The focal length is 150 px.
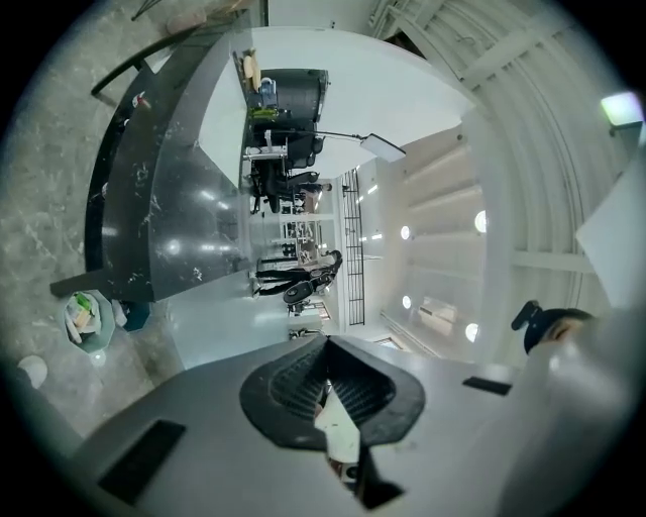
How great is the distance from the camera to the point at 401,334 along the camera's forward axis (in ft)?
18.784

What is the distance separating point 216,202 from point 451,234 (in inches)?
249.95

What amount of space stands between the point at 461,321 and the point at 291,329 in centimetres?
653.4

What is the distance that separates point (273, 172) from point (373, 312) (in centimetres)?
711.4

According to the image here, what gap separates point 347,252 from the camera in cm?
674.3

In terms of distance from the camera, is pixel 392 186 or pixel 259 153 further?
pixel 392 186

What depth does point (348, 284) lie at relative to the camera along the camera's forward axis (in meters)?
6.761

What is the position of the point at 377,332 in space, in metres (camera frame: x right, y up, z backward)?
(2.274, -3.224, -6.339)

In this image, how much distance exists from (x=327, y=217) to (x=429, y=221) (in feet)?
14.246

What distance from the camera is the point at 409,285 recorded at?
254.72 inches

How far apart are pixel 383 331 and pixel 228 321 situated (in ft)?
21.903

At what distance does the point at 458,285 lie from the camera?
419.6 cm

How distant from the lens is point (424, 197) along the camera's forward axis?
5.393 m

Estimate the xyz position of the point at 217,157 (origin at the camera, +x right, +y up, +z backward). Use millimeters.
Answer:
(-307, 294, -323)

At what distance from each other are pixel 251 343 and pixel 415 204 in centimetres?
744.2

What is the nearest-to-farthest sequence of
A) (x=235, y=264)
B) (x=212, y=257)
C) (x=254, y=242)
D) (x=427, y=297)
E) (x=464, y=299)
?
(x=212, y=257) < (x=235, y=264) < (x=254, y=242) < (x=464, y=299) < (x=427, y=297)

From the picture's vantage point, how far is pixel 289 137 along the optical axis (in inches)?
60.04

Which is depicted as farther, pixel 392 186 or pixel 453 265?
pixel 392 186

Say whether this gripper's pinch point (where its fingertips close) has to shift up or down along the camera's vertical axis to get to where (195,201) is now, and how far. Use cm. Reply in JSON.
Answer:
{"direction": "up", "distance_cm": 18.1}

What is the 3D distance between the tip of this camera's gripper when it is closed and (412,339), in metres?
6.654

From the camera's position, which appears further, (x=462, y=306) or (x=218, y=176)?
(x=462, y=306)

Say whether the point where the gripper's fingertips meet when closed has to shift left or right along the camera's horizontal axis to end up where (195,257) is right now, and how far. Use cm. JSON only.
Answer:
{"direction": "left", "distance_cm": 27.8}

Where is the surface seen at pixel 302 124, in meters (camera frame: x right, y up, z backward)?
(-0.287, 1.614, -1.422)

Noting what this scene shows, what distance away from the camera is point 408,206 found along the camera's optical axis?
251.26 inches

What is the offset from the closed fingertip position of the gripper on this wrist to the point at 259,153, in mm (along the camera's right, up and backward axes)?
(-313, 546, -467)

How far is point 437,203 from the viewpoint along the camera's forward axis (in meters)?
4.872

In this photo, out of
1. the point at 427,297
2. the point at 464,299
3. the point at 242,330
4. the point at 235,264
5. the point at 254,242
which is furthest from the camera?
the point at 427,297
